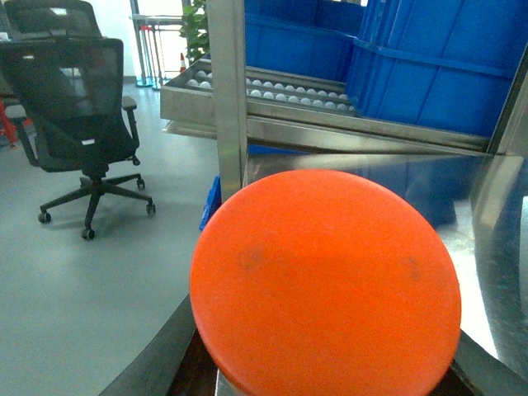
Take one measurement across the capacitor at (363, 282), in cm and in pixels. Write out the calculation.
Actual size ~ 5.2 cm
Endpoints: (190, 282), (458, 282)
Size in pixels = 458 - 190 = 268 px
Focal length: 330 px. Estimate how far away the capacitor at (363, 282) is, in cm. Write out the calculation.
Depth = focal length * actual size / size in pixels = 330 * 5.2 / 268 = 6.4 cm
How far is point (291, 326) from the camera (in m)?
0.060
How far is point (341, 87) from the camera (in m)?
1.166
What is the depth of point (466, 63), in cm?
72.0
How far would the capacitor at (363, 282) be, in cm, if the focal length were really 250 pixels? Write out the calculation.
Depth = focal length * actual size / size in pixels = 250 * 5.2 / 268 = 4.9 cm
